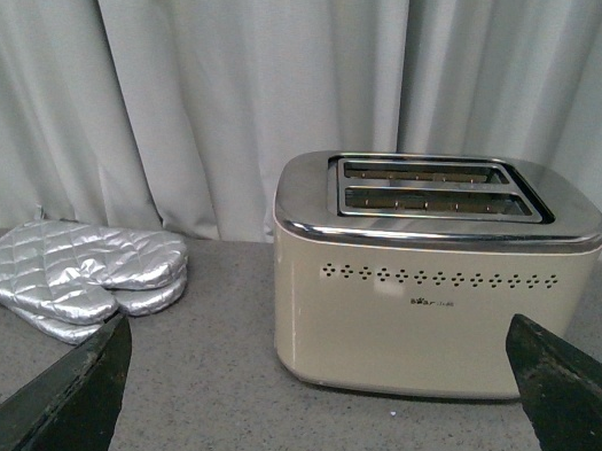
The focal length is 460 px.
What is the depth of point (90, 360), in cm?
8.1
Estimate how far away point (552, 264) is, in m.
0.319
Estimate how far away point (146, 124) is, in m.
0.545
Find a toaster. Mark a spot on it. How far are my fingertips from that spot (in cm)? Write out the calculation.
Where the fingertips would meet: at (308, 326), depth ≈ 10.0 cm
Toaster: at (434, 274), depth ≈ 32.8 cm
Ahead = object depth − fingertip depth = 32.8 − 10.0 = 22.8 cm
Right of the fingertips ≈ 10.8 cm
Down from the fingertips ≈ 1.4 cm
Total distance = √(ahead² + right² + down²) = √(22.8² + 10.8² + 1.4²) = 25.3 cm
